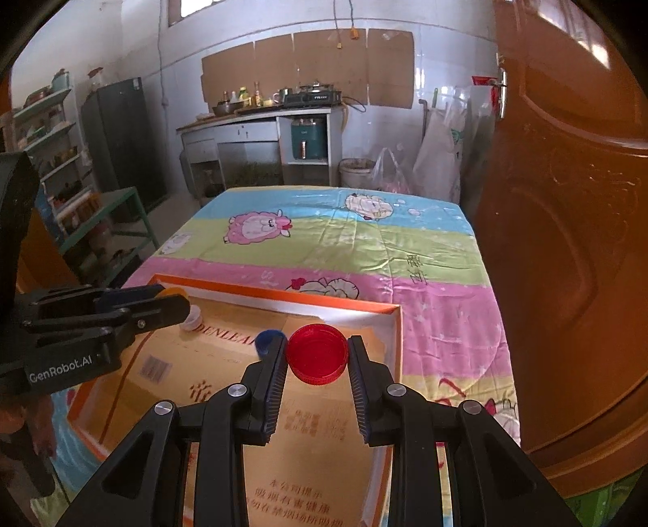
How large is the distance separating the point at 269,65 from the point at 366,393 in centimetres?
223.2

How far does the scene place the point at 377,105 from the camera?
1506 mm

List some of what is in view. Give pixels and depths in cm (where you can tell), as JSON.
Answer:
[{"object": "green stool", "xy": [104, 221]}, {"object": "red cap", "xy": [318, 354], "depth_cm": 11.7}, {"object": "blue cap", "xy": [265, 340]}]

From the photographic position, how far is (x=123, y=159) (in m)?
1.65

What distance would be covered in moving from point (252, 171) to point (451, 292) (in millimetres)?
1908

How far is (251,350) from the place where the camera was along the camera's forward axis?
226mm

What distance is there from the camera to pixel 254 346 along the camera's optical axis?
23.0cm

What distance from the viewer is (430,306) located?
0.854ft

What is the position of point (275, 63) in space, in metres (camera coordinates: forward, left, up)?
(1.416, 0.345, 1.687)

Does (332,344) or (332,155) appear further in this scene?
(332,155)

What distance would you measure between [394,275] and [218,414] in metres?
0.27

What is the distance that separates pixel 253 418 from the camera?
7.0 cm

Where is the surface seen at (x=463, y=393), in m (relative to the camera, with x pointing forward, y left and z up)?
(0.183, -0.131, -0.105)

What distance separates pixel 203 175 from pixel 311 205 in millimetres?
1778

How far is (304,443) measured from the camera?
0.528 feet

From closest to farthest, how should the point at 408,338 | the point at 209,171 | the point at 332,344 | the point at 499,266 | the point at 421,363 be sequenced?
the point at 332,344 → the point at 421,363 → the point at 408,338 → the point at 499,266 → the point at 209,171

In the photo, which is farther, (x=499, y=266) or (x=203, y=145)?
(x=203, y=145)

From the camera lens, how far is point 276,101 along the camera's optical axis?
5.252 feet
